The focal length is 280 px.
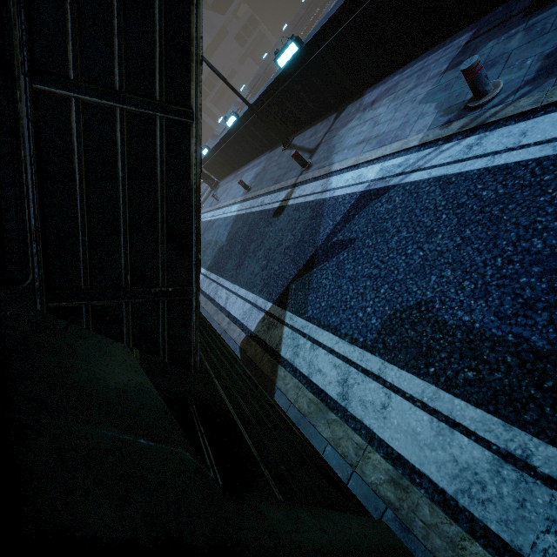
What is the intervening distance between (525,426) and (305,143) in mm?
10068

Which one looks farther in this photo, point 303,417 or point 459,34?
point 459,34

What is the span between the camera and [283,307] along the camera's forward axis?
17.7ft

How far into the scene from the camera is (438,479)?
2.30 meters

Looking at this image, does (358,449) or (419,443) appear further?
(358,449)

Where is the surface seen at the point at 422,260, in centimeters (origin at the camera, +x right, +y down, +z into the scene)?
(182, -23, 352)

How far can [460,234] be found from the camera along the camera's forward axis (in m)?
3.31

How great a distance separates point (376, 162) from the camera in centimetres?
569

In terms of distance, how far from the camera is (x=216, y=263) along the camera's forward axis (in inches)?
417

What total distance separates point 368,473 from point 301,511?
2411 millimetres

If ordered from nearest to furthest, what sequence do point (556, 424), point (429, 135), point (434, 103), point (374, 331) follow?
point (556, 424)
point (374, 331)
point (429, 135)
point (434, 103)

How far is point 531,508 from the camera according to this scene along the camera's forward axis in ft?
6.02

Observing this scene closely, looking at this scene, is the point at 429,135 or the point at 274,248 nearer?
the point at 429,135

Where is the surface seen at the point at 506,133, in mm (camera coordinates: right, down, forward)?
(2938, -1864, 3582)

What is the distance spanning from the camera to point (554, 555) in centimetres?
169

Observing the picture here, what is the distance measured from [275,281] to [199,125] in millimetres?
5103

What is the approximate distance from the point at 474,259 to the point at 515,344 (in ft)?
3.31

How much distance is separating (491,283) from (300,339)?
2642 millimetres

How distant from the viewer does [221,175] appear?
21.1 metres

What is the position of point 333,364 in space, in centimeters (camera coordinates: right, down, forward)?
(74, 115, 372)

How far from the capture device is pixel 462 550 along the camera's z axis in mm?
1952

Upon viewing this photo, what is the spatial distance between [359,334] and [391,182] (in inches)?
113

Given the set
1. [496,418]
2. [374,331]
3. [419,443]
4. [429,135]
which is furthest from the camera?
[429,135]
